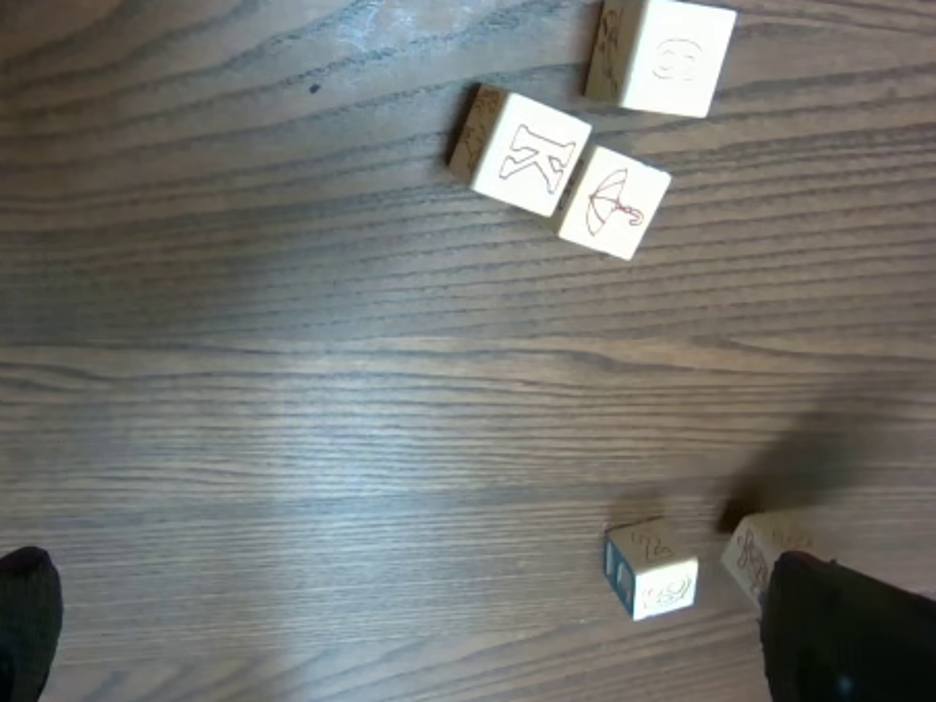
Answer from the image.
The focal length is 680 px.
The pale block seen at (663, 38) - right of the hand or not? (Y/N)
Y

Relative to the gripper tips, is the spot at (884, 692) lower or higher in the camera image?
lower

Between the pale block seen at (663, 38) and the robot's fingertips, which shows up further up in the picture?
the pale block seen at (663, 38)

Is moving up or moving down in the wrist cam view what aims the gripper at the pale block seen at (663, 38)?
up

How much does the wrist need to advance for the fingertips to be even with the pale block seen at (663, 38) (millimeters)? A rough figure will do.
roughly 143 millimeters

